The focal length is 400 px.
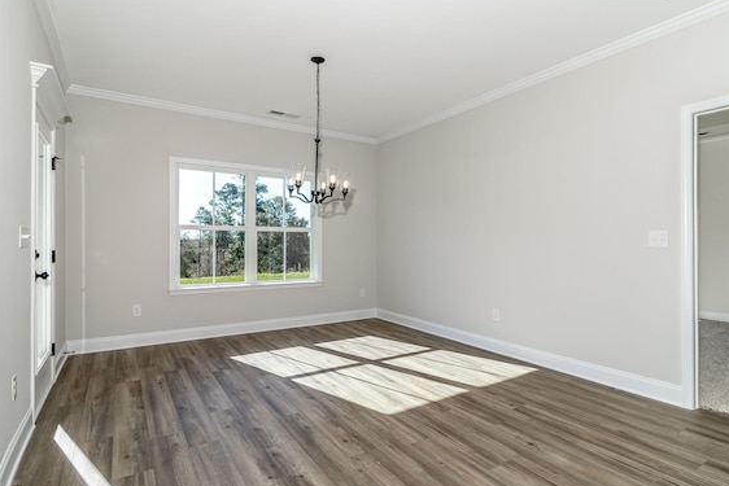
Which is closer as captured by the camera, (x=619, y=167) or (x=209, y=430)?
(x=209, y=430)

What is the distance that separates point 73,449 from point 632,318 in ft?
13.1

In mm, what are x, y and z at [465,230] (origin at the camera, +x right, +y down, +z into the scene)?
(1200, -156, 4746)

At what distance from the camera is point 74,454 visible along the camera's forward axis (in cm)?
229

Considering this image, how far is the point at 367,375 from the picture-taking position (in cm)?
362

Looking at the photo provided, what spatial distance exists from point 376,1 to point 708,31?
7.68 ft

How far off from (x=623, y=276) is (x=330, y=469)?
2.73 meters

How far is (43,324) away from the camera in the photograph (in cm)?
333

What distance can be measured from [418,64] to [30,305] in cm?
352

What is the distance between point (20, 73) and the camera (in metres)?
2.32

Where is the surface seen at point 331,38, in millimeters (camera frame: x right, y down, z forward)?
(-265, -1648, 3207)

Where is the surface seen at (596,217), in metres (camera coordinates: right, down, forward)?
(2.01, -0.23, 3.44)

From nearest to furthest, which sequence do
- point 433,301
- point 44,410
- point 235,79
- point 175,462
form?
point 175,462, point 44,410, point 235,79, point 433,301

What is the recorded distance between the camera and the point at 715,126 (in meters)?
5.40

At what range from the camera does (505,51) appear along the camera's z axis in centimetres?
340

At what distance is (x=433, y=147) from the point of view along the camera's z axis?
17.0 feet

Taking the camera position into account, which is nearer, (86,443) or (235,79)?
(86,443)

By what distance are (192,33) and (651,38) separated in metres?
3.57

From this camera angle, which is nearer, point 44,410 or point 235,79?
point 44,410

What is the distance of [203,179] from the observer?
16.5 ft

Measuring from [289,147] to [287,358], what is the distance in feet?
9.54

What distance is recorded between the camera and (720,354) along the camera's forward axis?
416 centimetres

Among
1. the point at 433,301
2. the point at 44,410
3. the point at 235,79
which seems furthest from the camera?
the point at 433,301
